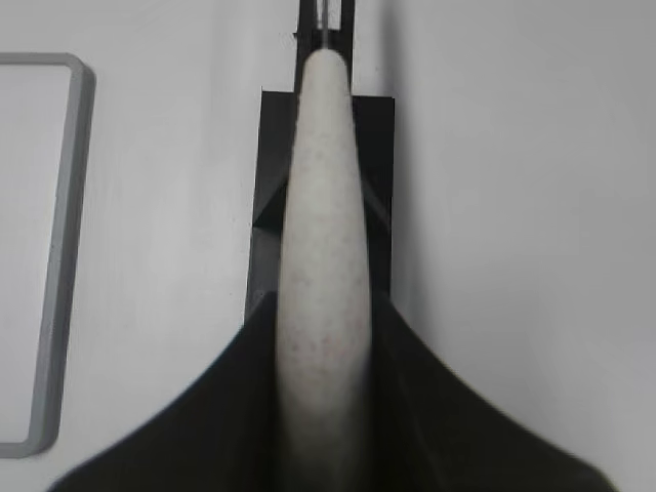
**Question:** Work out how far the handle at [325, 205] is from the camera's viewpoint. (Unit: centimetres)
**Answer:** Close to 10.6 centimetres.

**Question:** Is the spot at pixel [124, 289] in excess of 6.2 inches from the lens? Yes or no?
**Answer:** Yes.

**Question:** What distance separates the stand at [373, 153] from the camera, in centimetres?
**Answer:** Approximately 29.0 centimetres.

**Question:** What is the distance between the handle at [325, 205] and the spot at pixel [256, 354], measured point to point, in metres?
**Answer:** They're about 0.034 metres apart.

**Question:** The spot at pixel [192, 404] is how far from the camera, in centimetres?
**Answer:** The spot at pixel [192, 404] sits about 7.4 centimetres away.

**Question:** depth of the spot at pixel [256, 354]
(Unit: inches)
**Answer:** Maybe 3.5 inches.

